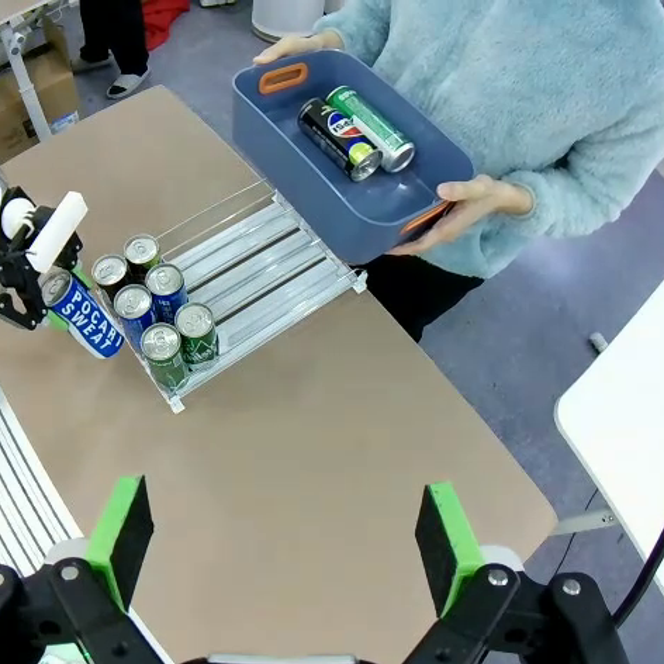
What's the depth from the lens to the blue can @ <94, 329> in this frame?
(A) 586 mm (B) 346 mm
(A)
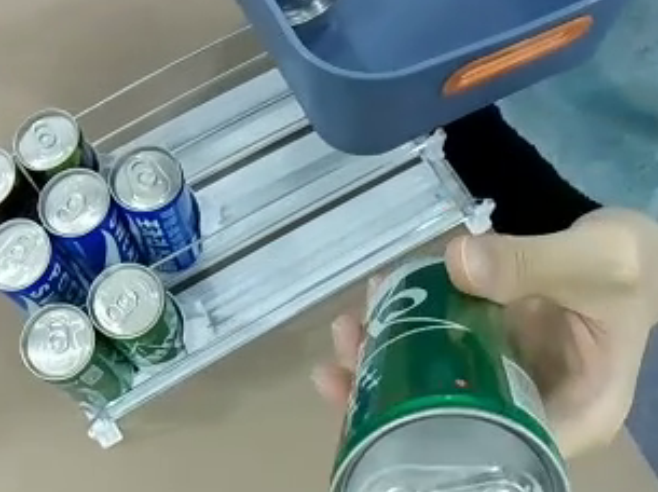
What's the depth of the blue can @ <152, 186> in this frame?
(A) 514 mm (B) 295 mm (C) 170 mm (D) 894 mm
(A)
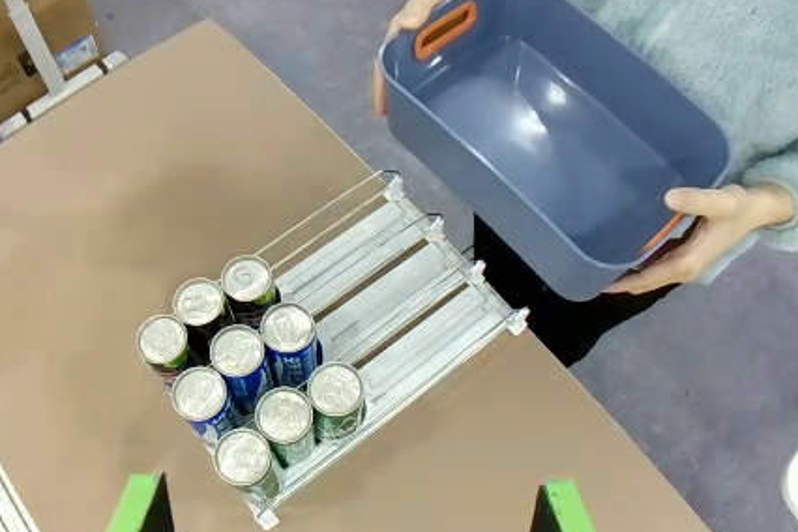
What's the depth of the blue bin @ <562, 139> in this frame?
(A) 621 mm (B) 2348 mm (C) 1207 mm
(A)
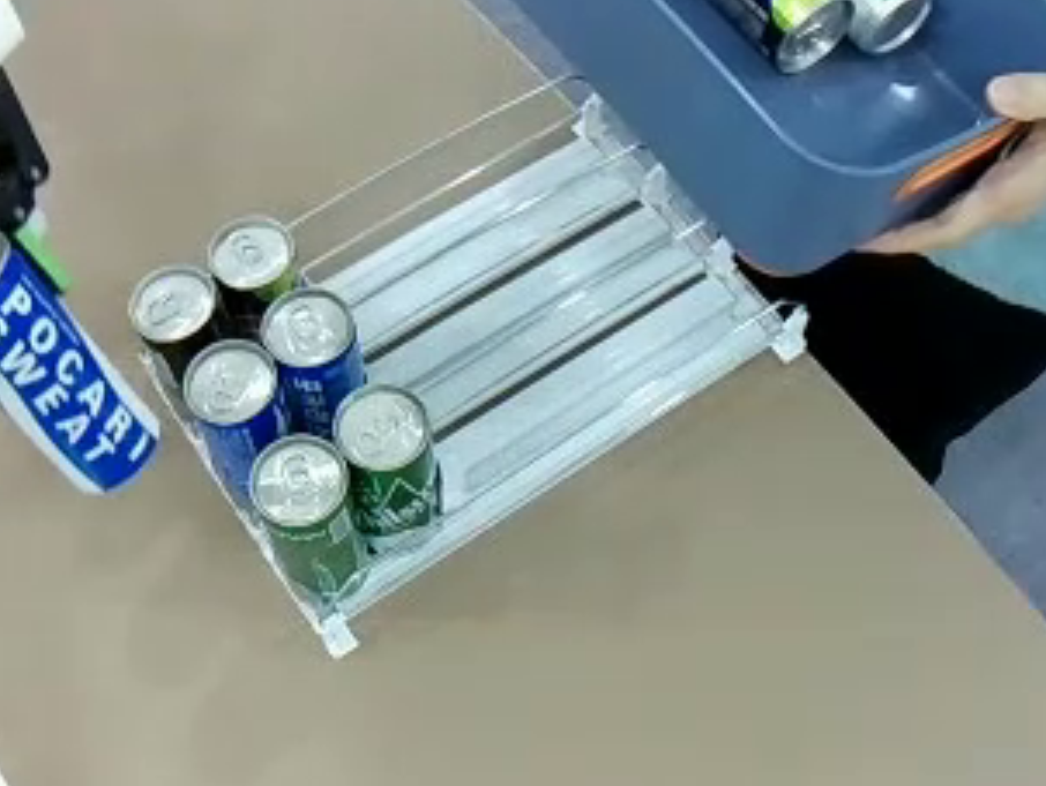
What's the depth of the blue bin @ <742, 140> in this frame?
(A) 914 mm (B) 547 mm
(B)
